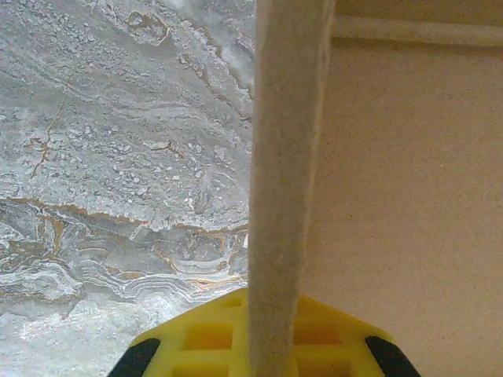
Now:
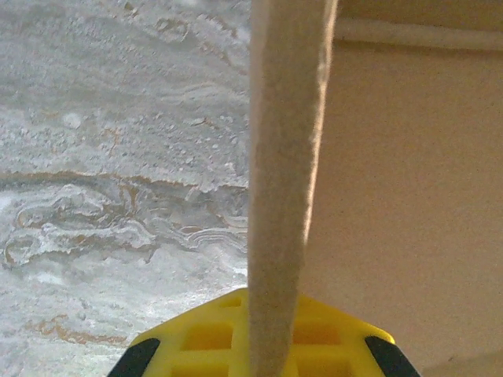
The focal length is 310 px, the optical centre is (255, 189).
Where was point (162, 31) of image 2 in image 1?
[134, 27]
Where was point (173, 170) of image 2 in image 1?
[119, 201]
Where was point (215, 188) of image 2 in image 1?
[168, 227]
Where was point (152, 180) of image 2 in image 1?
[89, 211]
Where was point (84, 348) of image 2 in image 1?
out of view
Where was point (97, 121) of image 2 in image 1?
[20, 125]
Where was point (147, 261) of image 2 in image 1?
[64, 317]
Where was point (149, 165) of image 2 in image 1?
[88, 192]
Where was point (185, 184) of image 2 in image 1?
[132, 219]
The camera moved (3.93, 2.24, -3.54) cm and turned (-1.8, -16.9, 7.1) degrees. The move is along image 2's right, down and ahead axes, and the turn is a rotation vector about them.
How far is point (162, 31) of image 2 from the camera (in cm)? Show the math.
In image 1: (134, 27)
Lens distortion: small
Corrected for the turn = (134, 27) rotated by (1.8, 16.9, -7.1) degrees = (212, 37)
Shift in x = 212 − 162 = 50 px
Pixels from centre = 212 − 255 = -43 px
Depth = (focal length × move right − pixels from centre × move ahead) / shift = (310 × 3.93 − (-43) × (-3.54)) / 50 = (1218.3 − 152.22) / 50 = 1066.08 / 50 = 21.3 cm
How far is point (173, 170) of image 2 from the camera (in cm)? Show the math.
In image 1: (119, 201)
Lens distortion: small
Corrected for the turn = (119, 201) rotated by (1.8, 16.9, -7.1) degrees = (220, 201)
Shift in x = 220 − 173 = 47 px
Pixels from centre = 220 − 255 = -35 px
Depth = (focal length × move right − pixels from centre × move ahead) / shift = (310 × 3.93 − (-35) × (-3.54)) / 47 = (1218.3 − 123.9) / 47 = 1094.4 / 47 = 23.3 cm
